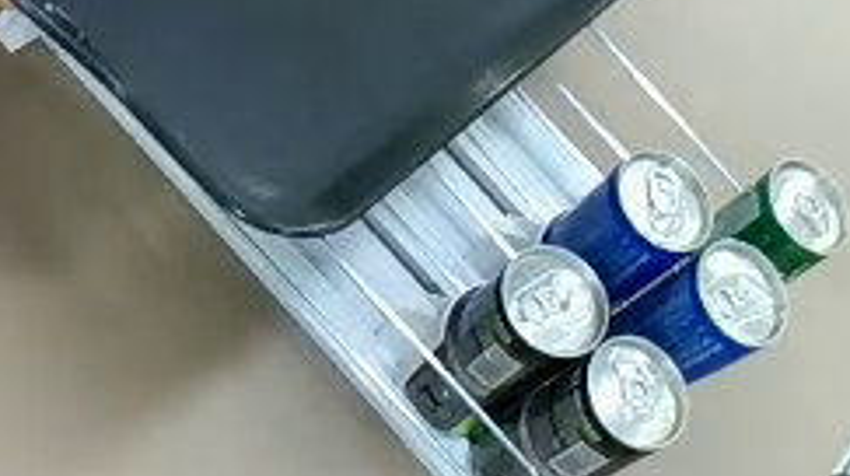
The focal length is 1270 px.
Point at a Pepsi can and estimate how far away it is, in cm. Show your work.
Pixel: (715, 313)
Opposite edges: (676, 273), (738, 358)
Span in pixels = √((738 − 676)² + (358 − 273)²) = 105 px
Real span ≈ 4.8 cm
Distance = focal length × real span ÷ span in pixels = 1270 × 4.8 ÷ 105 = 58.1 cm
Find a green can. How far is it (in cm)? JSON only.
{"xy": [792, 215], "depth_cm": 56.9}
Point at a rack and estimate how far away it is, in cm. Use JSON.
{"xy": [372, 285], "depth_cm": 64.7}
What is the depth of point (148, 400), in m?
0.599
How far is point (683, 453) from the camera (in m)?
0.679
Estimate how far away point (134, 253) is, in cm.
62.2
